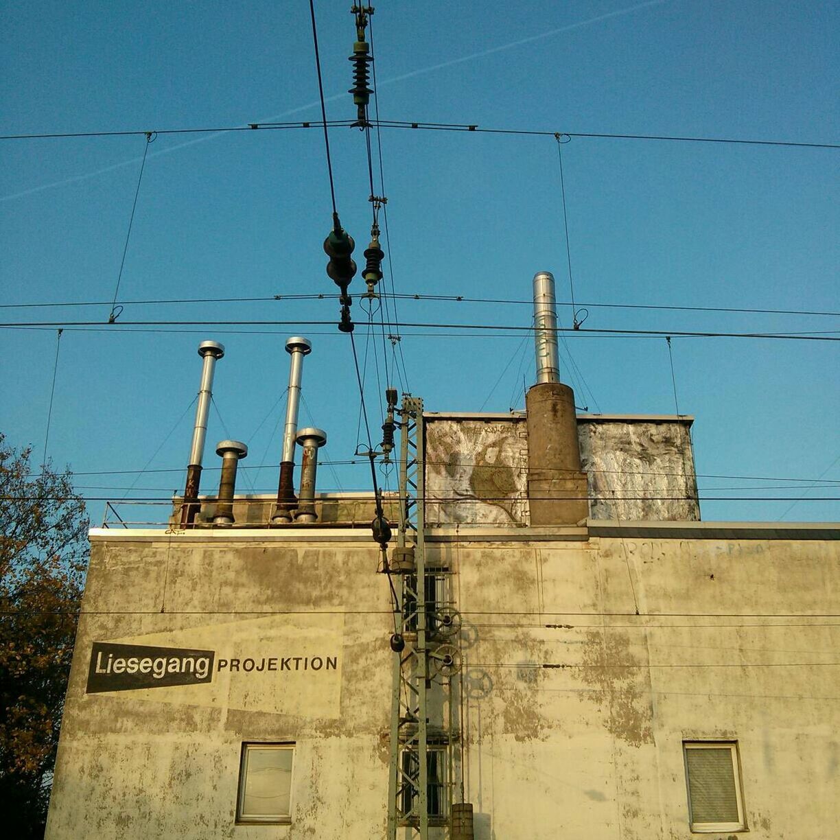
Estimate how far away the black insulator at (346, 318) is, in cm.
1071.1
